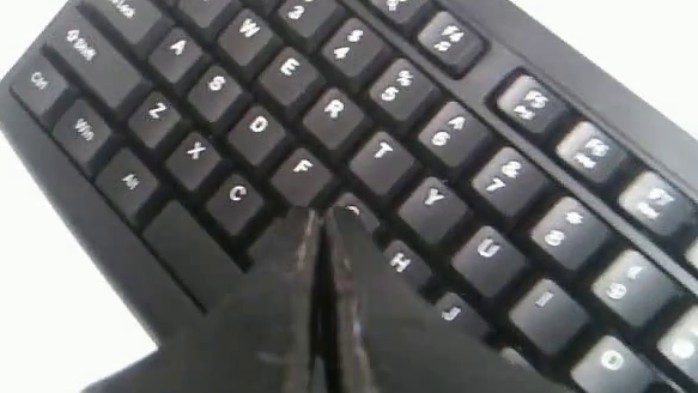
Depth-wise, along the approach, the keyboard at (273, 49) lies in front of the fingers by 78 mm.
For a straight-on approach to the keyboard, shift the end effector 13 mm left and 29 mm up.
